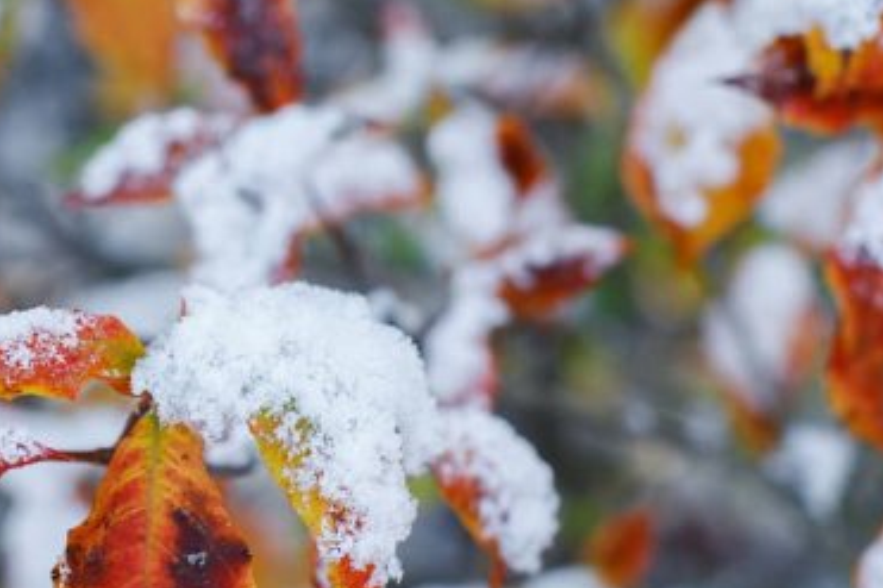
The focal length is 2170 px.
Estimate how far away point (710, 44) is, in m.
0.375
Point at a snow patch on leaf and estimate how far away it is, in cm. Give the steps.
Pixel: (308, 401)
Edges: (184, 298), (415, 503)
Size in the image = sqrt((415 - 184)^2 + (503 - 298)^2) = 309 px
Real size: about 3.9 cm
Depth = focal length * real size / size in the image = 2170 * 3.9 / 309 = 27.4 cm
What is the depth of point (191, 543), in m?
0.273
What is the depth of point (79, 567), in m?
0.273
